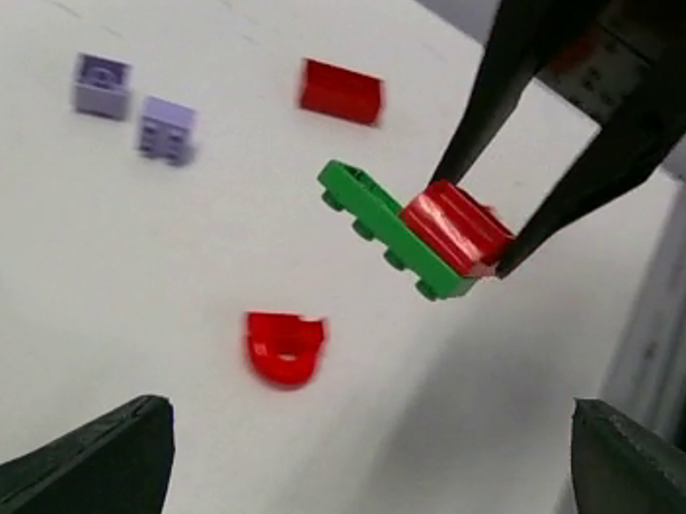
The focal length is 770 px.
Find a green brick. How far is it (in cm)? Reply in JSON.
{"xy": [351, 189], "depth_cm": 26.8}
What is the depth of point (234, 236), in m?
0.490
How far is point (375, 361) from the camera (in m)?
0.479
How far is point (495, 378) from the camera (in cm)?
50.8
